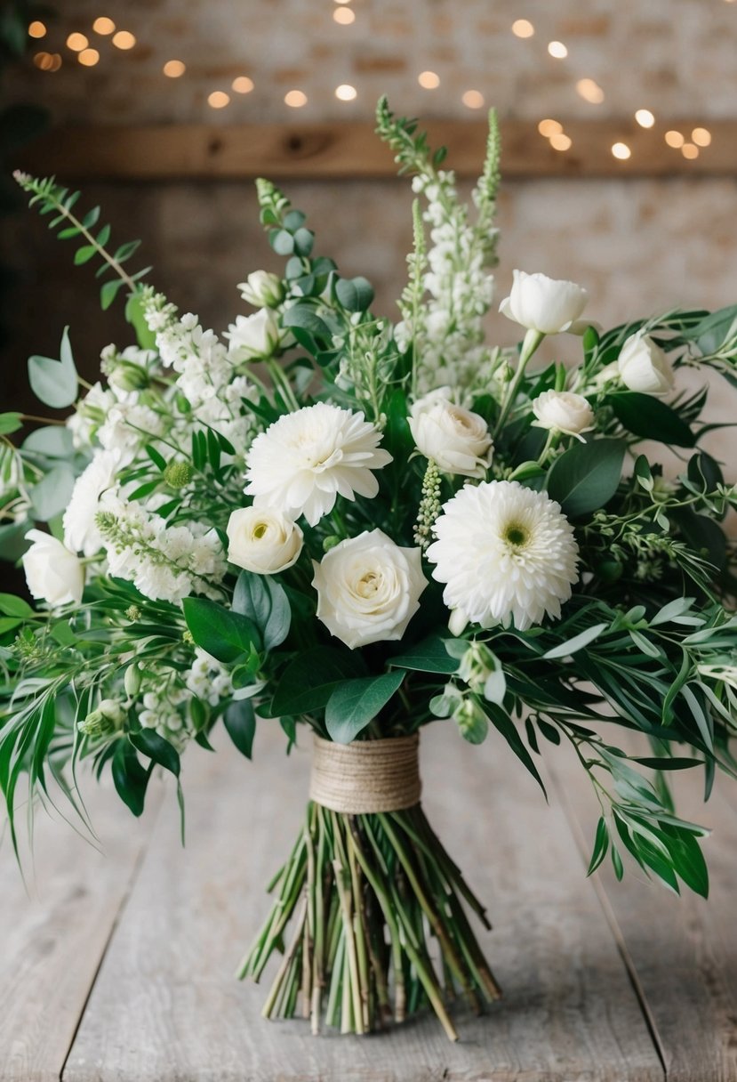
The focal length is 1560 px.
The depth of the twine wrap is 95.6 cm.
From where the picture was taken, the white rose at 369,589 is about 84.5 cm away.
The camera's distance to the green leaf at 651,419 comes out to 93.3 cm.
